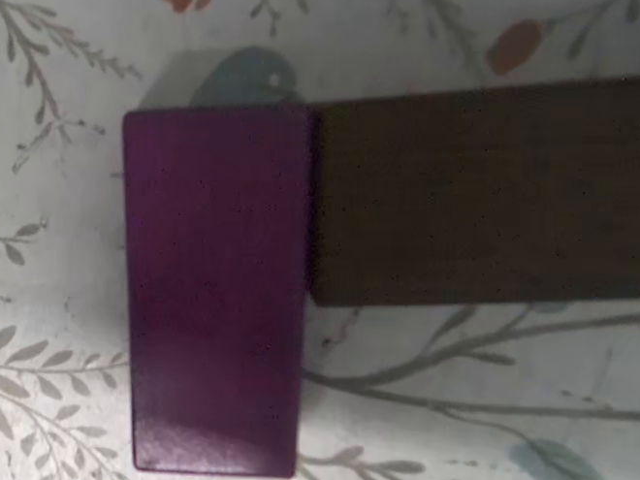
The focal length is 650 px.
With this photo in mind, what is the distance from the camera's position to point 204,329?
107 mm

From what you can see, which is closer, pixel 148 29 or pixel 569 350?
pixel 148 29

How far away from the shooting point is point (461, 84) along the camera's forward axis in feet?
0.397

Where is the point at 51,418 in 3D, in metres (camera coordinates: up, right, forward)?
(-0.033, -0.053, 0.121)

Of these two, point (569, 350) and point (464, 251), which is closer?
point (464, 251)

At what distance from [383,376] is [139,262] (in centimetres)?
5.1

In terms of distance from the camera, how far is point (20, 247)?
0.373ft

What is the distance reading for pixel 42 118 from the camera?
110 millimetres

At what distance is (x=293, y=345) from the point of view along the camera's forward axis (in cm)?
11.0

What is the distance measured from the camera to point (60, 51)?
0.358 feet

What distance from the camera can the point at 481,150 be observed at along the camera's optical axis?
0.356 feet

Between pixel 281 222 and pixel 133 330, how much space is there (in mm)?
29

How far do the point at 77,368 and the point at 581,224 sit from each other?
0.085 m

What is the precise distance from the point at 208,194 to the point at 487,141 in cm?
4.0

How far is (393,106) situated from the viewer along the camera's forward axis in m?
0.105

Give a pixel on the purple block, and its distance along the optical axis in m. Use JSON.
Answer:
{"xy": [212, 289], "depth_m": 0.106}

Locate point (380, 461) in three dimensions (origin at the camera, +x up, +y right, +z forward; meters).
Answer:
(-0.039, 0.010, 0.132)

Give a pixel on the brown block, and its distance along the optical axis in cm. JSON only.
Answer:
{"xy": [538, 188], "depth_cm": 11.1}
